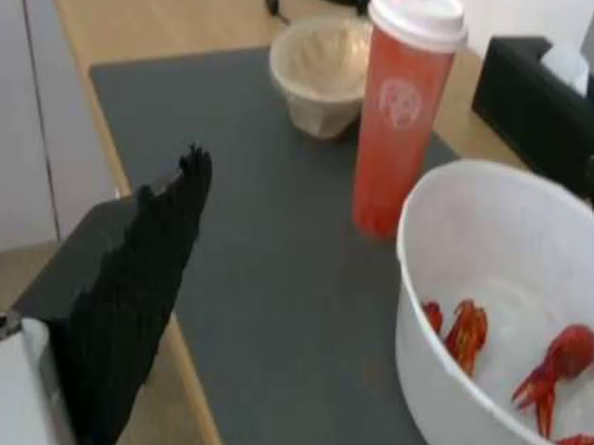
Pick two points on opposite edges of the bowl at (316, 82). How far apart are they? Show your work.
Physical span ≈ 15.0 cm
Edges: (311, 134), (323, 18)
Span in pixels = √((323 − 311)² + (134 − 18)²) = 117 px
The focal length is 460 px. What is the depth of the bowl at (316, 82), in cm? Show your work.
Depth = focal length × physical span ÷ span in pixels = 460 × 15.0 ÷ 117 = 59.0 cm
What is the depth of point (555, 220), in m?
0.445
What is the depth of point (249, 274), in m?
0.420
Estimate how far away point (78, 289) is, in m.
0.073
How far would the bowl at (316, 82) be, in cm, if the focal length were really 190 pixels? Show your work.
Depth = focal length × physical span ÷ span in pixels = 190 × 15.0 ÷ 117 = 24.4 cm
